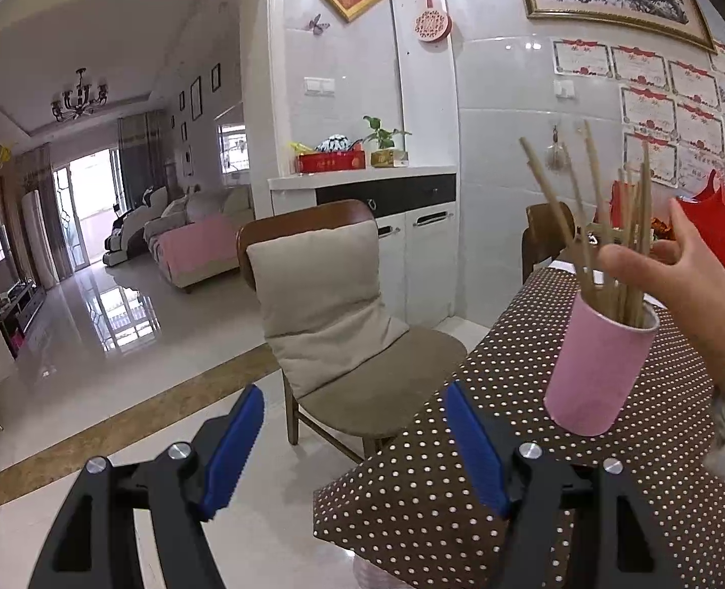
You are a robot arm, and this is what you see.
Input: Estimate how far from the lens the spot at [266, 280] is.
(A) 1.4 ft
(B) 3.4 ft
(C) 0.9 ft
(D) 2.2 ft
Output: D
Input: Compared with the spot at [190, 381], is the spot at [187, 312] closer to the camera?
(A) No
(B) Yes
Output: A
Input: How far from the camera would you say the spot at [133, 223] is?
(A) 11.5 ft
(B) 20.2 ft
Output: A
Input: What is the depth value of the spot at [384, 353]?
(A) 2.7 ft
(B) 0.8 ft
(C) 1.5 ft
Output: A
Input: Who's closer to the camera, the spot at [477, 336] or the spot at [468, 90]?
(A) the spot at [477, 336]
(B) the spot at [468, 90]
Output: B
